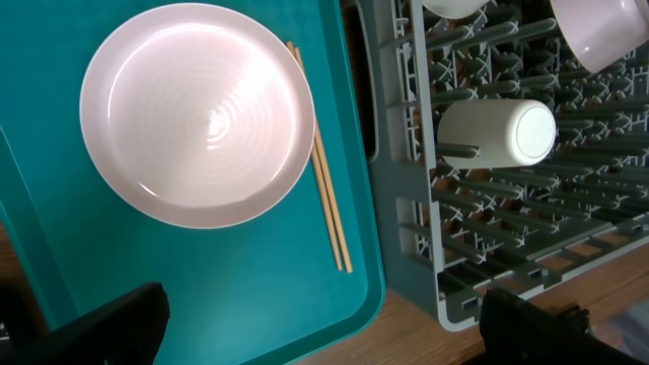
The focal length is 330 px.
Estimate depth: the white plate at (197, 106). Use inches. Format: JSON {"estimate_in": 11.3}
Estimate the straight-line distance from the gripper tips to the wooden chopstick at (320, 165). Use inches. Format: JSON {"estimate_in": 9.8}
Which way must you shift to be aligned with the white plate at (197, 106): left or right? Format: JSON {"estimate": "left"}
